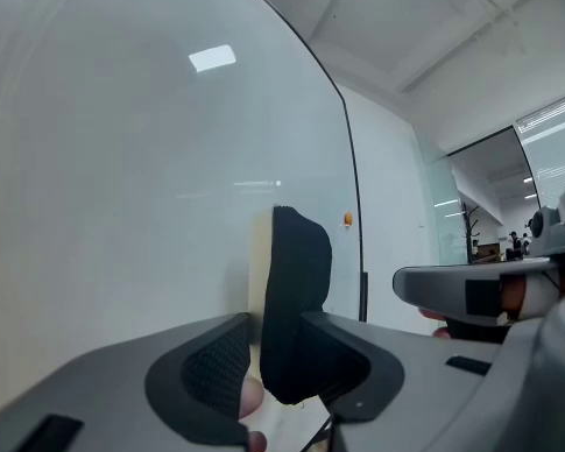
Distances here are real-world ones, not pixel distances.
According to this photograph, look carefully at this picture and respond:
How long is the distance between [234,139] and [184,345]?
15.4 cm

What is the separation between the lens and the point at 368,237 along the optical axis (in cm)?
94.4

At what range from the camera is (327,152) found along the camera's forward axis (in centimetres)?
32.1

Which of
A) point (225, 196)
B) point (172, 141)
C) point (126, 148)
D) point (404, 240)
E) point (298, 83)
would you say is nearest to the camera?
point (126, 148)

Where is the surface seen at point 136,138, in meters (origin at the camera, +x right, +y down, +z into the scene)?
(-0.089, -0.054, 0.082)

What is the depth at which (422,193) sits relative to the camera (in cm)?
131.4

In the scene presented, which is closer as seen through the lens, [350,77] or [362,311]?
[362,311]

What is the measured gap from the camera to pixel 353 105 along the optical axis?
3.948 ft

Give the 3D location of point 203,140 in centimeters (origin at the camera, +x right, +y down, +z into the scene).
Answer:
(-6.0, -6.6, 12.0)

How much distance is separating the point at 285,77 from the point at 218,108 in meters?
0.181

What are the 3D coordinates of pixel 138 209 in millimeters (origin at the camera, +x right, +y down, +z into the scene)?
(-82, -10, 82)

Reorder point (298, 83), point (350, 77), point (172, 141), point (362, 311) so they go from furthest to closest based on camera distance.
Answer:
point (350, 77) > point (362, 311) > point (298, 83) > point (172, 141)

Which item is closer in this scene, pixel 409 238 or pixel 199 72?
pixel 199 72

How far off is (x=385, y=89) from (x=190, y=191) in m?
2.797

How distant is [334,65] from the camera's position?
1.432m

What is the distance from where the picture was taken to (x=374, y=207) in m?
1.012

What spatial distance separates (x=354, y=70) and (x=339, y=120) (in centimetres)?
196.9

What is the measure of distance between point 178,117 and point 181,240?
8.9 cm

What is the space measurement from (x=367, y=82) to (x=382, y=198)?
66.48 inches

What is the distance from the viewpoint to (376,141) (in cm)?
119.1

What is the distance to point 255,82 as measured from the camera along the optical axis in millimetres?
175

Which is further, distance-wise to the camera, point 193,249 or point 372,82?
point 372,82

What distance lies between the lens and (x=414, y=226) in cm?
117.0
